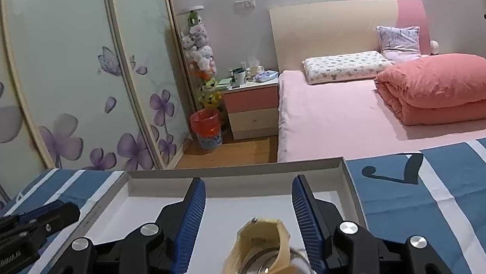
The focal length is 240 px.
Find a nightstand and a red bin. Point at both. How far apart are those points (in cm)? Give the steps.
Nightstand: at (252, 110), depth ~ 194.0 cm
Red bin: at (206, 128), depth ~ 192.3 cm
Difference in the image plane ~ 38.7 cm
Depth difference = 194.0 - 192.3 = 1.7 cm
Distance = sqrt(difference in the image plane**2 + depth difference**2) = sqrt(38.7**2 + 1.7**2) = 38.7 cm
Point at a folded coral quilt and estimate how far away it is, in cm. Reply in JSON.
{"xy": [442, 90], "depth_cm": 78.8}
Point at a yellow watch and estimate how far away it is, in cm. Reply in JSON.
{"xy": [261, 248], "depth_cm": 21.3}
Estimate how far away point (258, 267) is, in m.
0.197
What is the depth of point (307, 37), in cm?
191.0
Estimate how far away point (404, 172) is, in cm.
27.6
